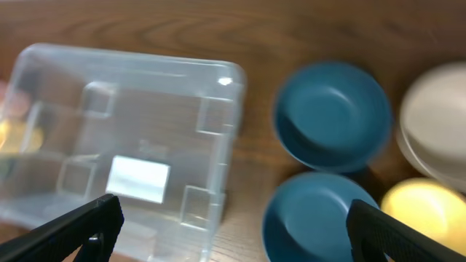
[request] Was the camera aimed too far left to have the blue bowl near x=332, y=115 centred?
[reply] yes
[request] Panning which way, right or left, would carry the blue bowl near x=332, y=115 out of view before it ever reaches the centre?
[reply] left
